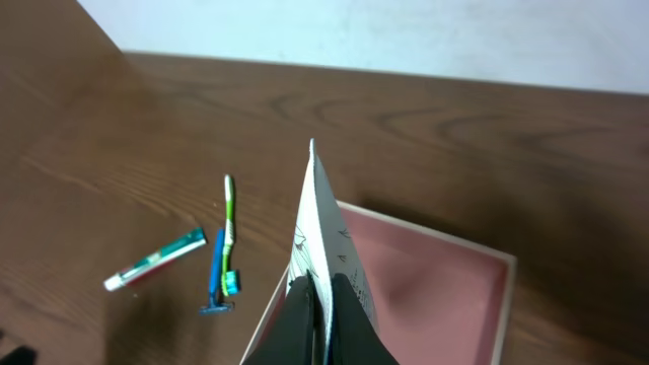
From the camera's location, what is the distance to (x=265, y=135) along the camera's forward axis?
547mm

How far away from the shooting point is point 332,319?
0.225ft

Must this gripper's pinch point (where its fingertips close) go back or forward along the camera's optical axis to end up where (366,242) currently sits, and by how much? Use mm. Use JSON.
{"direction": "forward", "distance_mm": 310}

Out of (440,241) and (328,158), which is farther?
(328,158)

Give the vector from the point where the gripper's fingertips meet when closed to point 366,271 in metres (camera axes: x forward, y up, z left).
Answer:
(0.298, -0.073, -0.054)

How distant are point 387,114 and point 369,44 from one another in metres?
0.117

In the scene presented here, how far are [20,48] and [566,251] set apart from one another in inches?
38.84

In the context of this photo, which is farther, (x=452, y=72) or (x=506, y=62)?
(x=452, y=72)

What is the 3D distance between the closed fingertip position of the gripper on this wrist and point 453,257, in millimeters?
271

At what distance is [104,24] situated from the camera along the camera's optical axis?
75.3cm

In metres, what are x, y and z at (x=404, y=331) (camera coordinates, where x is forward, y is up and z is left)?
(0.350, -0.160, -0.088)

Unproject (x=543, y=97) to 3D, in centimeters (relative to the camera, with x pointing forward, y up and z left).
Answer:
(45.8, 11.7, -31.1)

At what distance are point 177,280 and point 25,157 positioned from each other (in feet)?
1.671

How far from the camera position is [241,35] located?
2.016 feet

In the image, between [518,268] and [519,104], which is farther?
[519,104]

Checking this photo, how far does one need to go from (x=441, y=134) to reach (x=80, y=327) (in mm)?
566

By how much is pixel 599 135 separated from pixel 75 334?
0.736 meters

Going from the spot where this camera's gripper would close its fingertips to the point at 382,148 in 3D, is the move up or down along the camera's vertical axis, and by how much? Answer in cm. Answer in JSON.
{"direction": "up", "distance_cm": 8.2}

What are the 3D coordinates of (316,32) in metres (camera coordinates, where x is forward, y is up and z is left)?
(0.540, 0.244, 0.008)

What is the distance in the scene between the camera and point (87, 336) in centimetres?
43.5

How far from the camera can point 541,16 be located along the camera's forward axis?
0.390m

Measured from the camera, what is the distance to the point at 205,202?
0.504m

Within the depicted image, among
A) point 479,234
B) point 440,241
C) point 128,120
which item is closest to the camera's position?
point 440,241

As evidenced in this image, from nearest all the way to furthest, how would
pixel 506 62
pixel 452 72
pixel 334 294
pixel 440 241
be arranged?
1. pixel 334 294
2. pixel 440 241
3. pixel 506 62
4. pixel 452 72

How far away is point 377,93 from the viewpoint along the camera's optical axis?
53.6 cm

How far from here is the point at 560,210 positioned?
37.7 centimetres

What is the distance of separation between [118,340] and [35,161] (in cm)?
46.6
